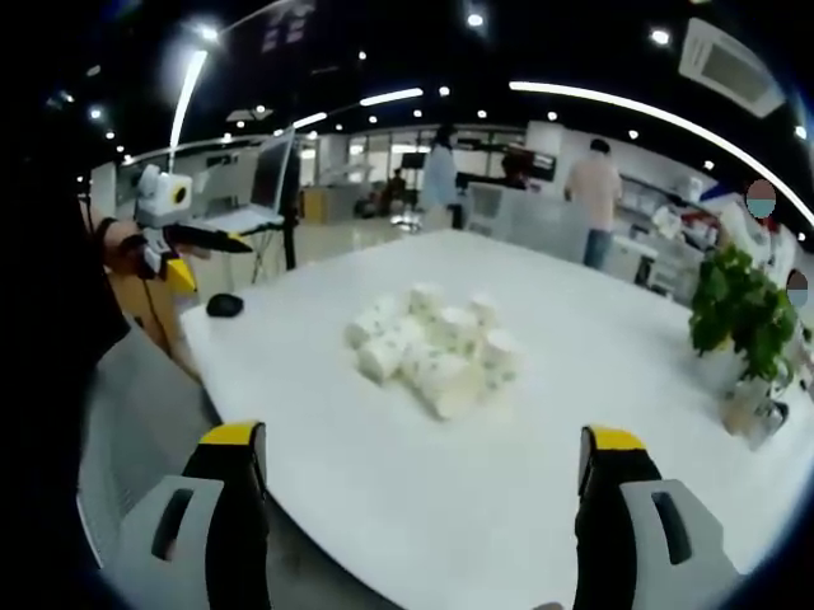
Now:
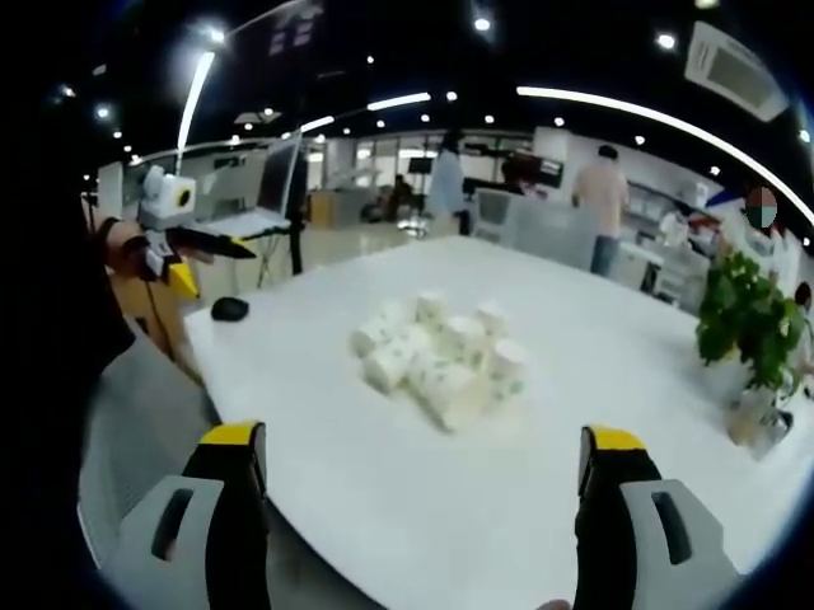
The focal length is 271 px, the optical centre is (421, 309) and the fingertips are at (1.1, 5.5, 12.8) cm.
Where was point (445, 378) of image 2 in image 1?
[439, 367]
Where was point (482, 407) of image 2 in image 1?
[476, 395]
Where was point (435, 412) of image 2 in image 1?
[429, 401]
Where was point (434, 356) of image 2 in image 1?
[427, 346]
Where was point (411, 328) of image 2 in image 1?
[404, 320]
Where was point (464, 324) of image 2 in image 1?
[457, 315]
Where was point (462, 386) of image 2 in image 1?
[455, 375]
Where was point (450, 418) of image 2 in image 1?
[444, 407]
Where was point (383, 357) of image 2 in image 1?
[377, 349]
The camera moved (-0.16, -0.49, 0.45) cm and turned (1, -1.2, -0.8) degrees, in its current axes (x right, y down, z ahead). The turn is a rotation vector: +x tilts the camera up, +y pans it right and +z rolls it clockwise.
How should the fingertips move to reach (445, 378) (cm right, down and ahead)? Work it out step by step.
In image 1: (439, 367)
Lens distortion: small
With the camera's turn undone = (439, 367) rotated by (-1, 1.2, 0.8) degrees = (444, 372)
Disparity in y = 372 - 378 = -6 px, too small to triangulate
Depth by eye ~ 28.6 cm
Right of the camera ~ 2.7 cm
Down from the camera ~ 7.4 cm
From the fingertips = (right, down, depth) - fingertips = (2.7, 7.4, 28.6) - (1.1, 5.5, 12.8) = (1.6, 1.9, 15.8) cm
Between the fingers? no
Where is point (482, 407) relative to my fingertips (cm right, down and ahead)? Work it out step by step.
In image 1: (476, 395)
Lens distortion: small
With the camera's turn undone = (476, 395) rotated by (-1, 1.2, 0.8) degrees = (481, 401)
Disparity in y = 401 - 407 = -6 px, too small to triangulate
Depth by eye ~ 31.8 cm
Right of the camera ~ 7.7 cm
Down from the camera ~ 12.2 cm
From the fingertips = (right, down, depth) - fingertips = (7.7, 12.2, 31.8) - (1.1, 5.5, 12.8) = (6.6, 6.7, 19.0) cm
Between the fingers? no
